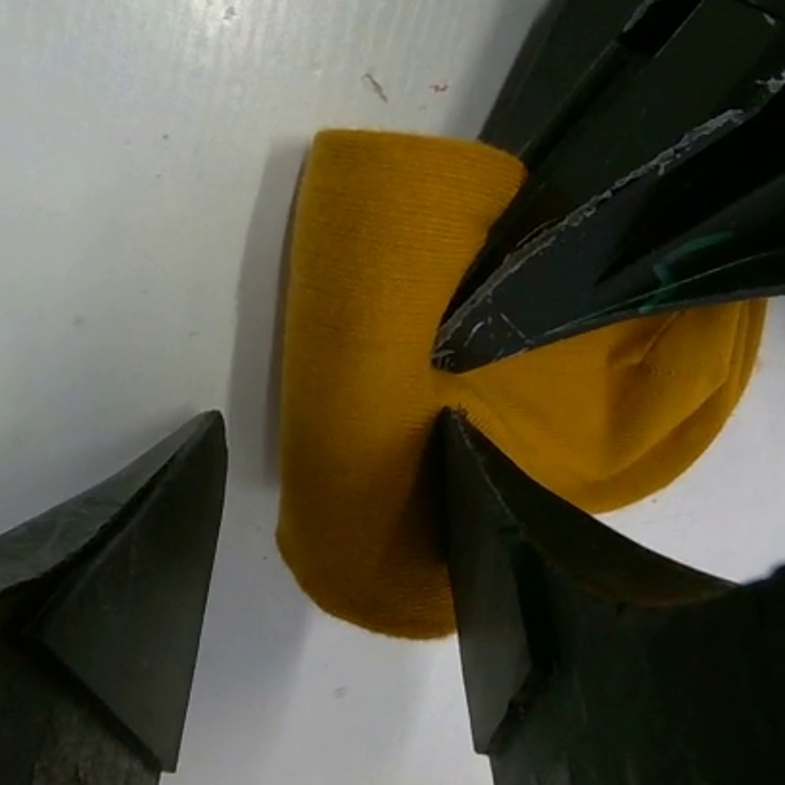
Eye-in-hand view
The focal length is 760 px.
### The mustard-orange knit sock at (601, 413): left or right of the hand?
right

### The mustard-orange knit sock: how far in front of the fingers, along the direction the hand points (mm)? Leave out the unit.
27

